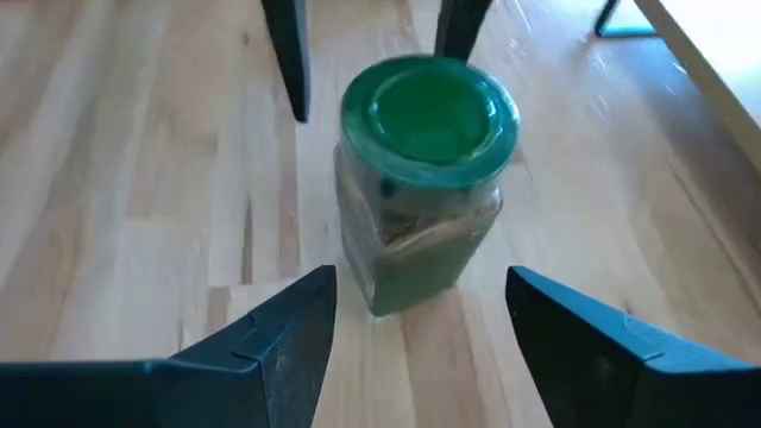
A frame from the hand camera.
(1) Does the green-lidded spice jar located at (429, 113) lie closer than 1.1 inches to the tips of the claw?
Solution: No
